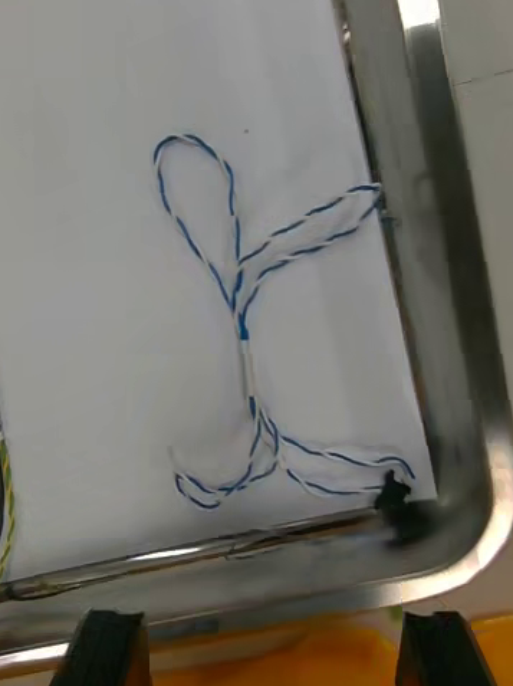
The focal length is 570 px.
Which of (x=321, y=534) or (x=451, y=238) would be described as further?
(x=321, y=534)

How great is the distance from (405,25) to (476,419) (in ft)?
0.373

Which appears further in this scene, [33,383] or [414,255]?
[33,383]

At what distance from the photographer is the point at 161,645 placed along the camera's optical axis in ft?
0.652

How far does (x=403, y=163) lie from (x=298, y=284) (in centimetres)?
5.2

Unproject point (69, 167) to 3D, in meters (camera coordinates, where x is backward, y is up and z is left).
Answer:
(-0.192, 0.058, 0.062)

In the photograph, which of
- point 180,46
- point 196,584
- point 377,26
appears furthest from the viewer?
point 196,584

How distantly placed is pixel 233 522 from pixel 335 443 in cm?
5.1

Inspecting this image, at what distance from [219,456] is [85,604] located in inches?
2.98

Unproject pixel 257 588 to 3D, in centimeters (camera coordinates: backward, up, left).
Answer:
(-19.7, -8.6, -0.1)

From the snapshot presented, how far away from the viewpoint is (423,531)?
19.7 centimetres

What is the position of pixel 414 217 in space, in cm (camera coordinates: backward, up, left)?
(-17.2, 3.8, -4.8)

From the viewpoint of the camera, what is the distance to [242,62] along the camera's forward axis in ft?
0.594

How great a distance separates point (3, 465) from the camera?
0.218 metres

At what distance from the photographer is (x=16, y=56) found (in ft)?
0.606

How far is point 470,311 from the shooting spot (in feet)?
0.540

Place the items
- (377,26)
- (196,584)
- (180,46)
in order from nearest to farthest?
1. (377,26)
2. (180,46)
3. (196,584)

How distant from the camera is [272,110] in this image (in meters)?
0.184

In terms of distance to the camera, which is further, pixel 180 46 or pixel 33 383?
pixel 33 383

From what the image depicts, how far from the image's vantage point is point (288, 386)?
0.204 metres

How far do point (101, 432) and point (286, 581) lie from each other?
0.086 meters

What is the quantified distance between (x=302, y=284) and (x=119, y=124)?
0.080 m

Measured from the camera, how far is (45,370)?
20.8 cm
